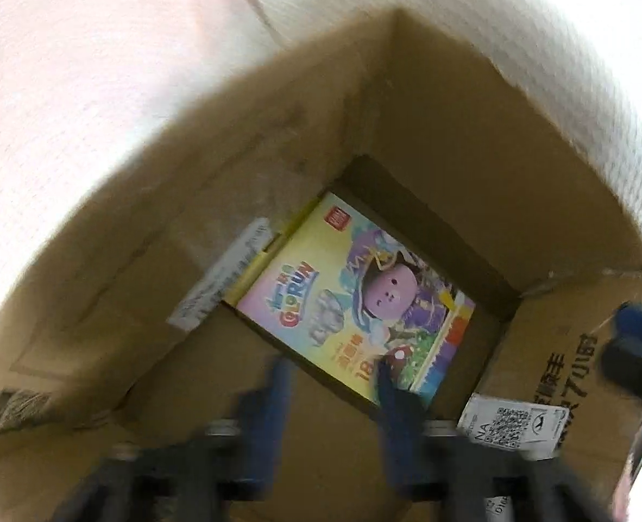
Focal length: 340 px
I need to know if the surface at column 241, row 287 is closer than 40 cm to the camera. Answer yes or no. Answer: Yes.
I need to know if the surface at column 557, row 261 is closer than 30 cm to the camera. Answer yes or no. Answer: Yes.
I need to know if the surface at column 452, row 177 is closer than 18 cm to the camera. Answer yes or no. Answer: No.
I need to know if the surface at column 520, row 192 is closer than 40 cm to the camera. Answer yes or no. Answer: Yes.
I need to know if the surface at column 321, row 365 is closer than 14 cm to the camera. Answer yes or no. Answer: No.
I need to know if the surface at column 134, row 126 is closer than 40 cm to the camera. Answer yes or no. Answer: Yes.
